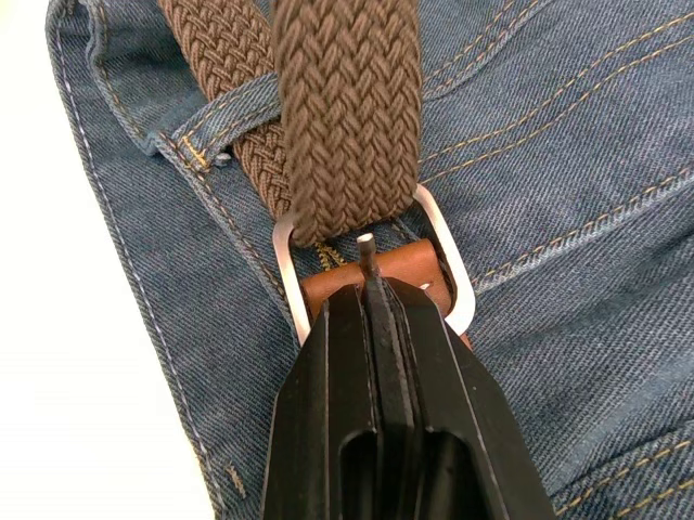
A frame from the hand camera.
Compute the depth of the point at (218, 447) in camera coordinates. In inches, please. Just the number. 3.6
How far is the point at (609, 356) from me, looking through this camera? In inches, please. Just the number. 3.5
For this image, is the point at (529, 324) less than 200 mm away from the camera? Yes
